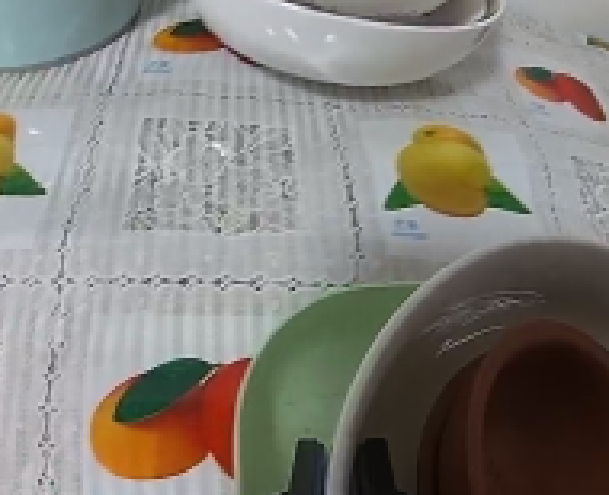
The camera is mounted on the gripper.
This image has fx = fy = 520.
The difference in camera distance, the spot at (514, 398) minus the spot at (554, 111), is -22 centimetres.
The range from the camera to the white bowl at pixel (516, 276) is 12 centimetres.
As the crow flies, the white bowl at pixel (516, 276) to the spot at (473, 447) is 5 centimetres.
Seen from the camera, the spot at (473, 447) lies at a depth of 9 centimetres.
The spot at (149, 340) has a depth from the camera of 19 centimetres.
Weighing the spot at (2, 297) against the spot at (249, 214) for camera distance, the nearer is the spot at (2, 297).
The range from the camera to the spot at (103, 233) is 21 centimetres.
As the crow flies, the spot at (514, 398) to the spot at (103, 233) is 18 centimetres.
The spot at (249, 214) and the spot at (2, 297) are 11 centimetres apart.
